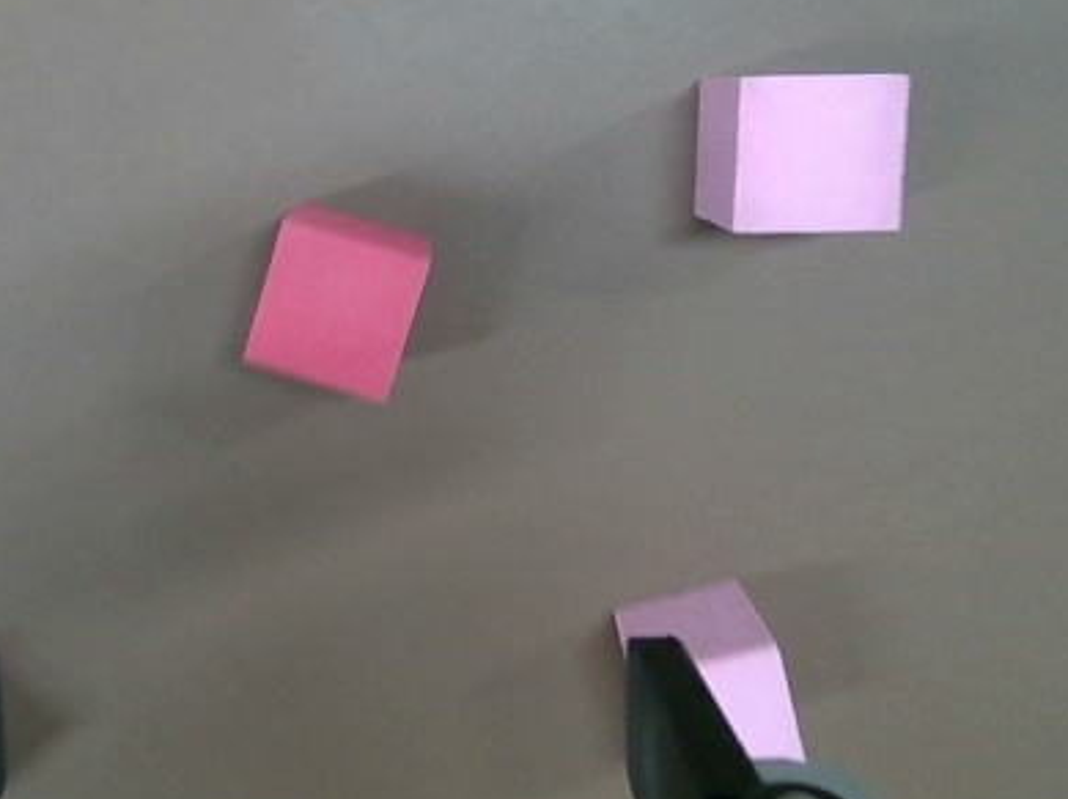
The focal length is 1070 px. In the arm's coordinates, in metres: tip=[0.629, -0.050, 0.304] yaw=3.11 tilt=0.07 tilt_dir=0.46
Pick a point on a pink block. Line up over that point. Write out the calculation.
Pink block: at (347, 275)
Spot straight below the gripper: (397, 322)
Gap right in the picture ≈ -0.019 m
Gap up in the picture ≈ 0.018 m
Picture right, in the arm's axes = (cos(yaw), sin(yaw)) = (cos(3.11), sin(3.11)) = (-1.000, 0.032)
Picture up, in the arm's axes = (-sin(yaw), cos(yaw)) = (-0.032, -1.000)
Move = gap right * picture right + gap up * picture up = -0.019 * (-1.000, 0.032) + 0.018 * (-0.032, -1.000) = (0.018, -0.019) m
New position = tip + move = (0.629, -0.050) + (0.018, -0.019) = (0.647, -0.069) m
Distance to move = sqrt(0.018^2 + (-0.019)^2) = 0.026 m
Lined up already (within 0.02 m)? 0.026 >= 0.02, so no
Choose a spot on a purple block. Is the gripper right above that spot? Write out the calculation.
Purple block: at (715, 619)
Spot straight below the gripper: (397, 322)
Gap right in the picture ≈ 0.138 m
Gap up in the picture ≈ -0.144 m
Picture right, in the arm's axes = (cos(yaw), sin(yaw)) = (cos(3.11), sin(3.11)) = (-1.000, 0.032)
Picture up, in the arm's axes = (-sin(yaw), cos(yaw)) = (-0.032, -1.000)
Move = gap right * picture right + gap up * picture up = 0.138 * (-1.000, 0.032) + (-0.144) * (-0.032, -1.000) = (-0.133, 0.148) m
New position = tip + move = (0.629, -0.050) + (-0.133, 0.148) = (0.496, 0.098) m
Distance to move = sqrt((-0.133)^2 + 0.148^2) = 0.199 m
Lined up (within 0.02 m)? 0.199 >= 0.02, so no
